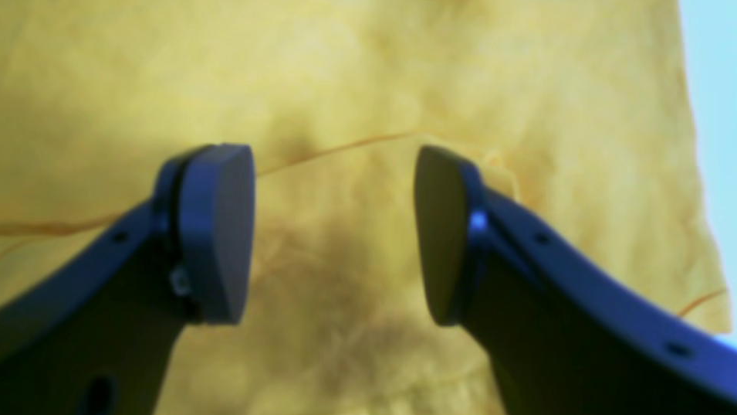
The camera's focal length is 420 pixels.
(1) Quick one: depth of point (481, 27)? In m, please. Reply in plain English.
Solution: The depth is 0.18 m.
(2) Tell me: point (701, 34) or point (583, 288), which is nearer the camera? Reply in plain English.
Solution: Should be point (583, 288).
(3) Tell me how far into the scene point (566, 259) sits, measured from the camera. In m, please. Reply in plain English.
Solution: Maybe 0.07 m.
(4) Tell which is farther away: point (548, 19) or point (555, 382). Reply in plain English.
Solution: The more distant is point (548, 19).
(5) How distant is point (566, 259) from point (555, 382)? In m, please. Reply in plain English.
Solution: Around 0.02 m, point to point.
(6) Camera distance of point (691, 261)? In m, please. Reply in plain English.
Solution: That's 0.18 m.
